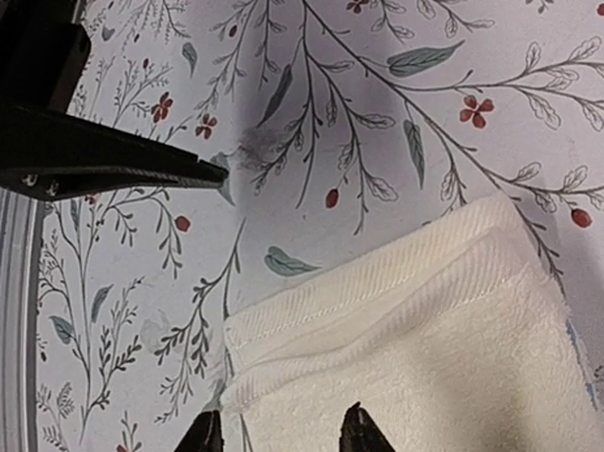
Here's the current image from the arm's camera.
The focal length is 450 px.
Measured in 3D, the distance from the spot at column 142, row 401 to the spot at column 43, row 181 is 13.1 cm.
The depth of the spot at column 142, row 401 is 21.0 cm.
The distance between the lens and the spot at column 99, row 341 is 23.7 cm.
